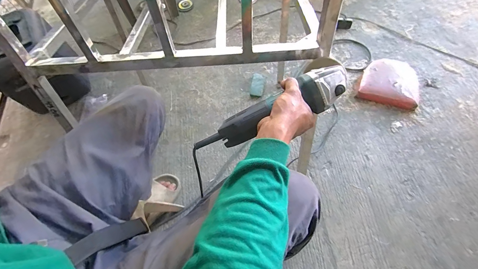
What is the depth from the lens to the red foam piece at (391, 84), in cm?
110.6
